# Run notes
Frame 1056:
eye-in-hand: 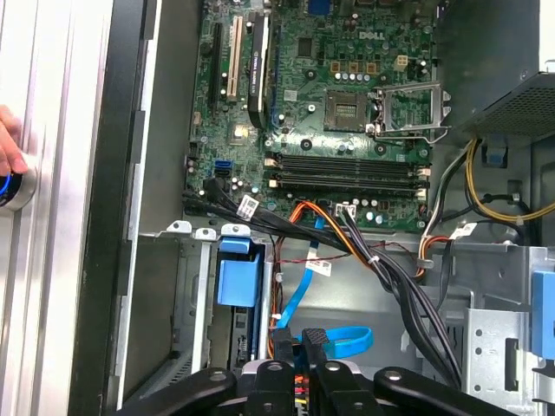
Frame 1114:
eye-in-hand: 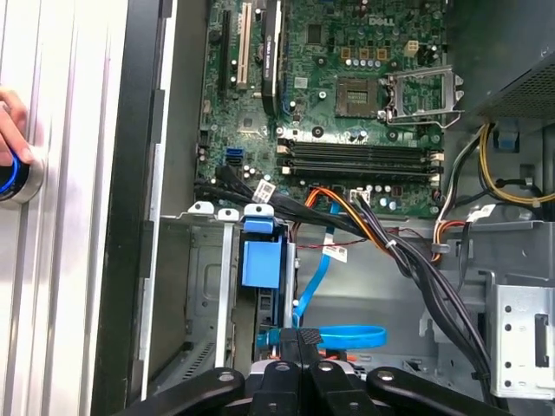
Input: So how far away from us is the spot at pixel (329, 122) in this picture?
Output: 34.9 centimetres.
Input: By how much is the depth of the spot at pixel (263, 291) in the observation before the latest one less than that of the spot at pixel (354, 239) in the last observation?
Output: 13.8 centimetres.
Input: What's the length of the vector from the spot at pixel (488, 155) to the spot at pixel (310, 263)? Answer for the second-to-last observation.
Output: 22.3 centimetres.
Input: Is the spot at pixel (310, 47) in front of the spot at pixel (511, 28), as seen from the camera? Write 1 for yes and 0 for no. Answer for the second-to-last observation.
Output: 0
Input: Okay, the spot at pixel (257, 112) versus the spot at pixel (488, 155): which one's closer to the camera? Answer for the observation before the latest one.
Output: The spot at pixel (257, 112).
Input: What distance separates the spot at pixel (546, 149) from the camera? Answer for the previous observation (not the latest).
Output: 33.1 centimetres.
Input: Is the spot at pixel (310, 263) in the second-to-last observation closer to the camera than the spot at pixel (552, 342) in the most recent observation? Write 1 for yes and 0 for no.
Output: 0
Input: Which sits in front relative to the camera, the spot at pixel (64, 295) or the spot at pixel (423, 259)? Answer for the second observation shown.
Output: The spot at pixel (423, 259).
